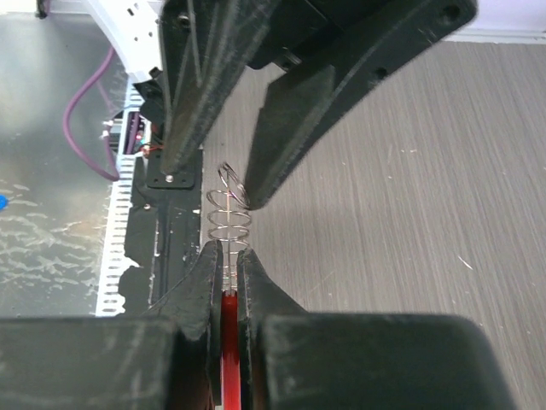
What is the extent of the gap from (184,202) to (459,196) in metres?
0.41

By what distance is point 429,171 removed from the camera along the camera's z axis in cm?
59.9

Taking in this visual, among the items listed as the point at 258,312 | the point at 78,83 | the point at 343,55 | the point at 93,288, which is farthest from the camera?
the point at 78,83

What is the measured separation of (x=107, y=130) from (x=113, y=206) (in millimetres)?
130

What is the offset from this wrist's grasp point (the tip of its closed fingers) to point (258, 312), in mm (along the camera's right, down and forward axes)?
(13, 4, -67)

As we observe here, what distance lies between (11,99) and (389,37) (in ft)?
2.04

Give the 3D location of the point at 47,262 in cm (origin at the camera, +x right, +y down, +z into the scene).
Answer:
(-29.7, 7.6, 45.8)

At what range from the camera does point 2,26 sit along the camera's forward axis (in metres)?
0.61

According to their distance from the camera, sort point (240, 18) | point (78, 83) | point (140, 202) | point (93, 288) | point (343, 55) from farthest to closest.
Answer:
point (78, 83) → point (140, 202) → point (93, 288) → point (343, 55) → point (240, 18)

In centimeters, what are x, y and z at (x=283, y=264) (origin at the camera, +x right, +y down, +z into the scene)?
(1.3, 8.1, 50.6)

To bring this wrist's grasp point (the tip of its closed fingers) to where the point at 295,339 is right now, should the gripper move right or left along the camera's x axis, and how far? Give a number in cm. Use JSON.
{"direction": "right", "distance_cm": 1.9}

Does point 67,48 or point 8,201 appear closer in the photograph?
point 8,201

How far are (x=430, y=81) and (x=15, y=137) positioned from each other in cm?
69.2

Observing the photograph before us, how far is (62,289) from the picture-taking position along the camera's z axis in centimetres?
44.8

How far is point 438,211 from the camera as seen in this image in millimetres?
571

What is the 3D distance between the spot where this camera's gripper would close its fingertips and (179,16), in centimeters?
10.8

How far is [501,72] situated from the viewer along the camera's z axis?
70.7cm

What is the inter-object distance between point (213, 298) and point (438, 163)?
23.27 inches

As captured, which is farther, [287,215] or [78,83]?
[78,83]

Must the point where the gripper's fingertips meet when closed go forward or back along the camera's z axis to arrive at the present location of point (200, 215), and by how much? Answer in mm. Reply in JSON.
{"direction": "forward", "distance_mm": 370}

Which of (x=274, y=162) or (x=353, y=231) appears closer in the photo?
(x=274, y=162)

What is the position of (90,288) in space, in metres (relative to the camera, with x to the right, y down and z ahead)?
(-0.236, 0.107, 0.454)

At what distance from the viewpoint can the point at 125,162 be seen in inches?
20.96

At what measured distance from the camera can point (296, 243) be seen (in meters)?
0.52

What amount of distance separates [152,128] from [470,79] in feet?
1.84

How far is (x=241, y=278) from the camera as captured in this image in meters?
0.11

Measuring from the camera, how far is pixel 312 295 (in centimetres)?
49.5
